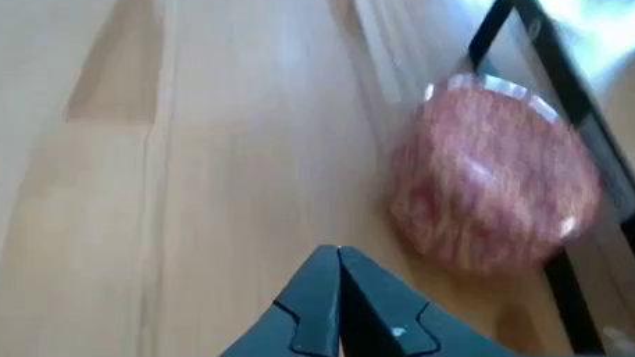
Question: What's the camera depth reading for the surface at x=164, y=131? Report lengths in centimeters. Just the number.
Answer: 16.5

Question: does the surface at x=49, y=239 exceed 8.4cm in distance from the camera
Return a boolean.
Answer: True

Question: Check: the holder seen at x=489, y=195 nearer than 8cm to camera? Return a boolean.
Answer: False

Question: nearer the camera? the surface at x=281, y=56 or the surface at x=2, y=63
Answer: surface at x=2, y=63

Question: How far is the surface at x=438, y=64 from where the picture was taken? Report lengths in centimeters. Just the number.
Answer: 22.8

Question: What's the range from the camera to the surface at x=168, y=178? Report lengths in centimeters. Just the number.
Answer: 15.3

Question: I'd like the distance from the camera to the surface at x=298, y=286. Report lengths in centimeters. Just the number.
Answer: 8.1

